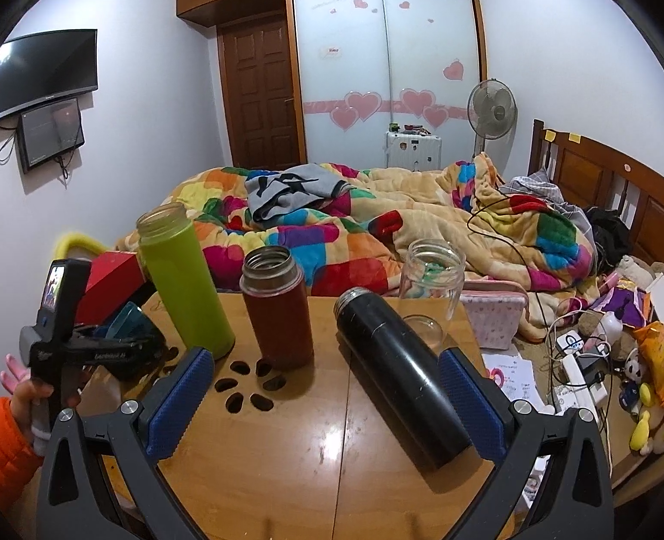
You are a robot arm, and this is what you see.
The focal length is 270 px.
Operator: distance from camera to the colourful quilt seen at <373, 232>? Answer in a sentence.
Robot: That's 680 mm.
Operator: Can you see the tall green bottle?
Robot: Yes.
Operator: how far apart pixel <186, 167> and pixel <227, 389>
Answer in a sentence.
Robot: The distance is about 2310 mm.
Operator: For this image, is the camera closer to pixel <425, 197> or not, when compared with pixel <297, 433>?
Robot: No.
